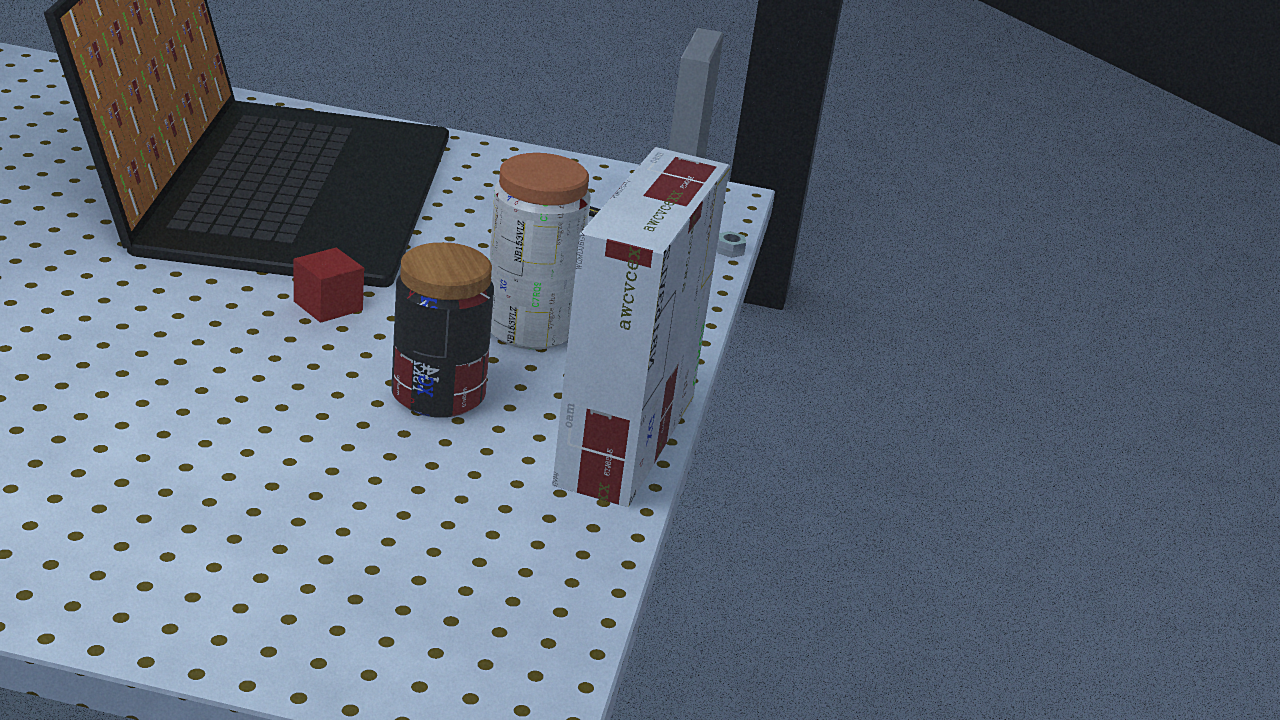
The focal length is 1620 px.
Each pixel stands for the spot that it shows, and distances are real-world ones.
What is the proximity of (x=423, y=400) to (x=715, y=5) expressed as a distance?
125.28 inches

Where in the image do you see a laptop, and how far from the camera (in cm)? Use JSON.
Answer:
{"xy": [230, 153], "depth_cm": 156.4}

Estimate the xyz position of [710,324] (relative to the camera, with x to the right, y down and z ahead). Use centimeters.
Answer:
(6.1, -3.1, 141.0)

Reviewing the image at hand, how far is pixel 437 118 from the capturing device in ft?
11.07

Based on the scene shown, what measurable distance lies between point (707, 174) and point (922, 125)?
8.501 feet

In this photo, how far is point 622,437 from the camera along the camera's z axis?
44.67 inches

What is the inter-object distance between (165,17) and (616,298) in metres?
0.67

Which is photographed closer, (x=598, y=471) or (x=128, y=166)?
(x=598, y=471)

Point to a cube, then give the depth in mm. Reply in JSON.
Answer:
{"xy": [328, 284], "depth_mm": 1320}

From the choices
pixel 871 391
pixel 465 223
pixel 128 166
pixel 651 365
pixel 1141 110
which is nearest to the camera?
pixel 651 365

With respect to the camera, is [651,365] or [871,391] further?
[871,391]

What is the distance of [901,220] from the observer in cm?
320.8

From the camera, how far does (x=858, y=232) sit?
3137 millimetres

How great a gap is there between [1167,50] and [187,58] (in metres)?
3.08

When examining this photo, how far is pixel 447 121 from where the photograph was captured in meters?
3.37

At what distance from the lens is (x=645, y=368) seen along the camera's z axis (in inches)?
43.40

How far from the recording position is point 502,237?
129.2 cm

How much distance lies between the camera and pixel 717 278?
4.876ft

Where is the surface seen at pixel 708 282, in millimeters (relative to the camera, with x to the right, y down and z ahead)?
(52, -59, 1234)
